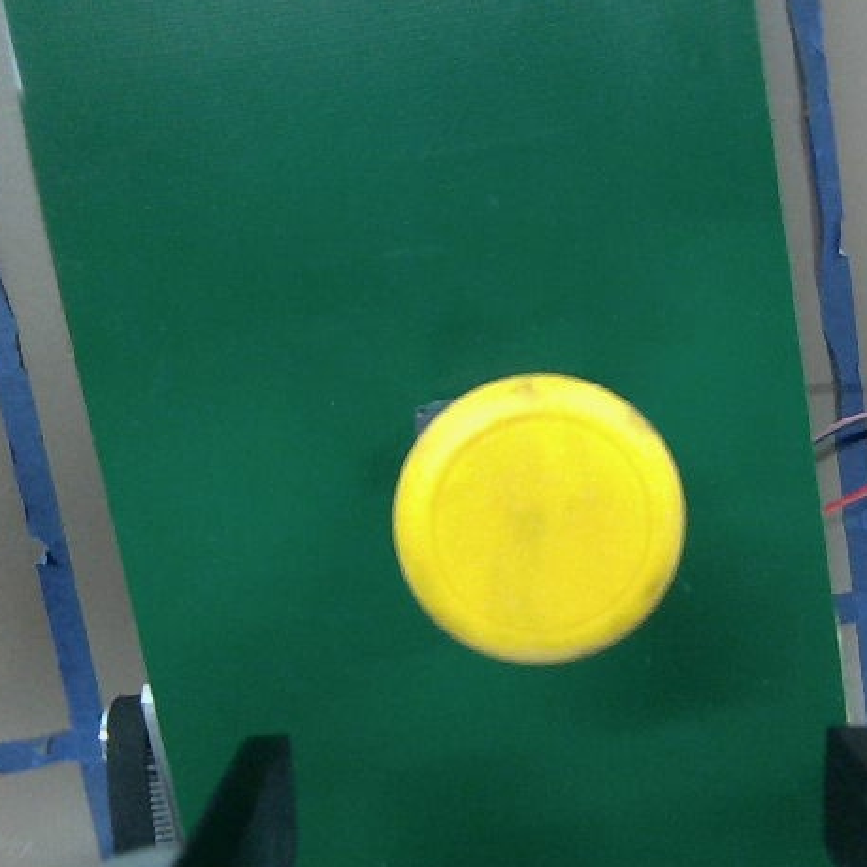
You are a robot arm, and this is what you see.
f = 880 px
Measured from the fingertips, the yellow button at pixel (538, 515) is 4.7 centimeters away.
